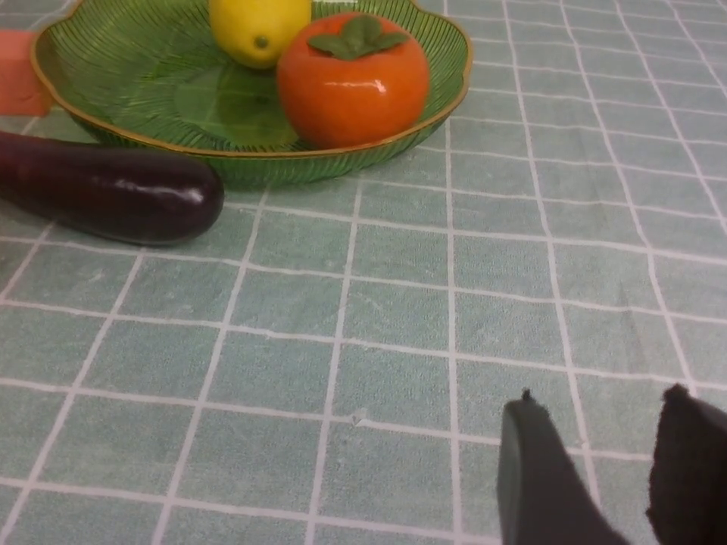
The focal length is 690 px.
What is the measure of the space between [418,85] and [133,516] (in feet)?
0.812

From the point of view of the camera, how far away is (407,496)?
0.233 m

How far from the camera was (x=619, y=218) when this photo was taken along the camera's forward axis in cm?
36.3

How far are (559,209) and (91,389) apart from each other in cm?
24.5

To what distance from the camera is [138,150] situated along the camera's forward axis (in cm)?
30.8

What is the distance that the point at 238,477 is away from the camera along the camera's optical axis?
233mm

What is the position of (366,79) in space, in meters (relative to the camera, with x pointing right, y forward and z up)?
(0.001, 0.343, 0.095)

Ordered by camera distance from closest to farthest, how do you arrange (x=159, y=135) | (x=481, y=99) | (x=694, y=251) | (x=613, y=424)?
(x=613, y=424), (x=694, y=251), (x=159, y=135), (x=481, y=99)

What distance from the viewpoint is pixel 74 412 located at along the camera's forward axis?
0.812ft

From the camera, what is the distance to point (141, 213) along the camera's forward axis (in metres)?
0.295

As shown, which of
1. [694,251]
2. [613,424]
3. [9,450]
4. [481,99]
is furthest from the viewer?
[481,99]

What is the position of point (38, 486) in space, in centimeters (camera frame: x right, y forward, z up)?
(-10.9, 22.5, -7.1)

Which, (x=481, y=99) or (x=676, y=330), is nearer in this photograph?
(x=676, y=330)

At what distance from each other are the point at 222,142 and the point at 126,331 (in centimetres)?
14.8

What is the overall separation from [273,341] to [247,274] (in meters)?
0.043

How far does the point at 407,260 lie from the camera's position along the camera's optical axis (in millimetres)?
325

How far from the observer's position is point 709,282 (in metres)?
0.330

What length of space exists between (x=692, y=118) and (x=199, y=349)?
1.153ft

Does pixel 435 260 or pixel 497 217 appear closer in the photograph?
pixel 435 260

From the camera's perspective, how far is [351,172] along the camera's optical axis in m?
0.374

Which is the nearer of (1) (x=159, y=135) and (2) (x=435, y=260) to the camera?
(2) (x=435, y=260)

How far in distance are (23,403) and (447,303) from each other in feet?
0.575

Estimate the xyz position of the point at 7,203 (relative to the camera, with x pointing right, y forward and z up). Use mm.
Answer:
(-175, 333, 34)
